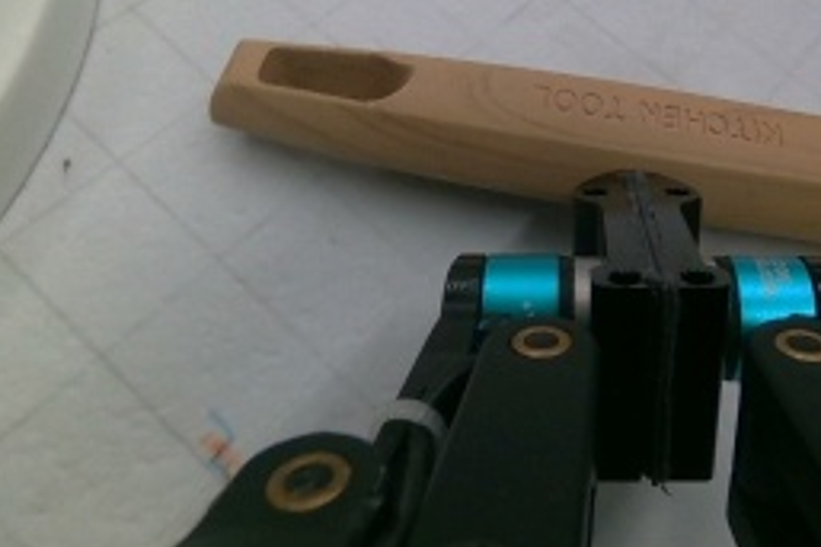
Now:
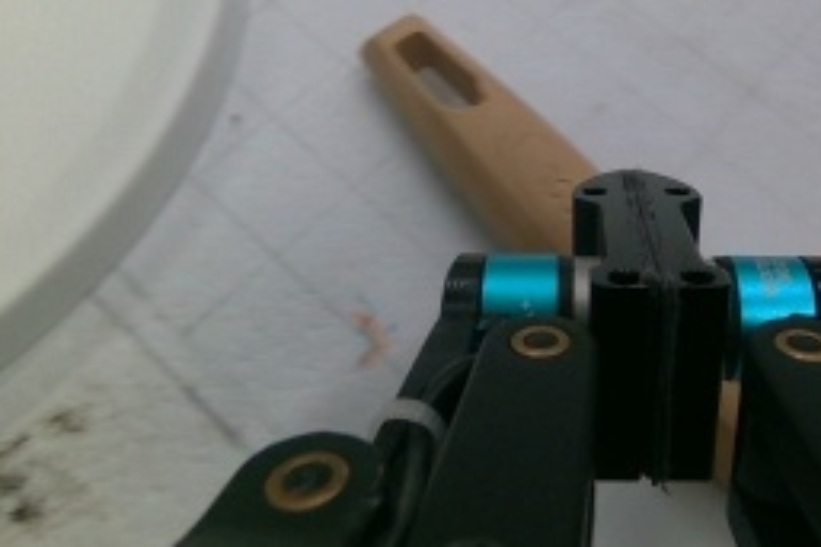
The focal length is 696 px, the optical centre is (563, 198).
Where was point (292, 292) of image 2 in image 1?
[120, 408]
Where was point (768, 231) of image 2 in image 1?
hidden
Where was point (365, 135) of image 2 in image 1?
[241, 187]
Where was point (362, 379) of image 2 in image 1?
hidden
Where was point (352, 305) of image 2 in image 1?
[204, 426]
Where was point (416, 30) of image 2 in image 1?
[309, 51]
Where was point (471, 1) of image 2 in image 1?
[392, 12]
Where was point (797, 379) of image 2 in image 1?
on the gripper
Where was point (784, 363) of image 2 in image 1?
on the gripper
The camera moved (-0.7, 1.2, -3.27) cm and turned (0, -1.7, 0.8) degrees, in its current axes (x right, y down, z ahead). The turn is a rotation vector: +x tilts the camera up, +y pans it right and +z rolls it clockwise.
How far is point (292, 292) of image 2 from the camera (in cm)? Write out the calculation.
In image 1: (120, 408)
Lens distortion: small
With the camera's turn undone = (120, 408) rotated by (0, 1.7, -0.8) degrees = (151, 410)
Shift in x = 151 − 292 = -141 px
Pixels from centre = 151 − 563 = -412 px
Depth = (focal length × move right − pixels from centre × move ahead) / shift = (696 × (-0.7) − (-412) × (-3.27)) / (-141) = (-487.2 − 1347.24) / (-141) = -1834.44 / (-141) = 13.0 cm
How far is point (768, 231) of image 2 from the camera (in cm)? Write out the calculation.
In image 1: hidden, so can't triangulate
Estimated depth ≈ 14.8 cm
